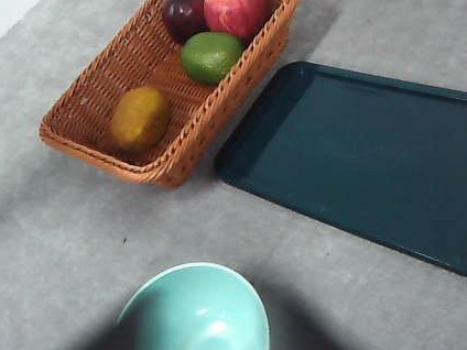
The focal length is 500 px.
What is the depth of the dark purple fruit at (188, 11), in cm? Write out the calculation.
Real size ≈ 5.3 cm
Edge pixels: (165, 25), (203, 3)
Apparent size = √((203 - 165)² + (25 - 3)²) = 44 px
Depth = focal length · real size / apparent size = 500 · 5.3 / 44 = 60.2 cm
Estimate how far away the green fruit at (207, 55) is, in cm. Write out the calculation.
Real size ≈ 6.0 cm
Edge pixels: (190, 77), (226, 33)
Apparent size = √((226 - 190)² + (77 - 33)²) = 57 px
Depth = focal length · real size / apparent size = 500 · 6.0 / 57 = 52.6 cm
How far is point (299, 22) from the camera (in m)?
0.58
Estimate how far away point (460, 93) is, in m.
0.44
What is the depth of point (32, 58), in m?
0.74
